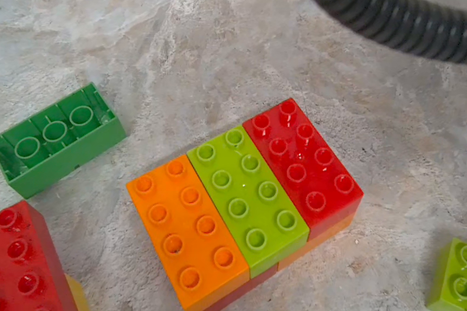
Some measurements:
distance camera the green brick at (73, 130)
22.6 centimeters
Is the green brick at (73, 130) small enough across to fit a 2 centimeters opening?
no
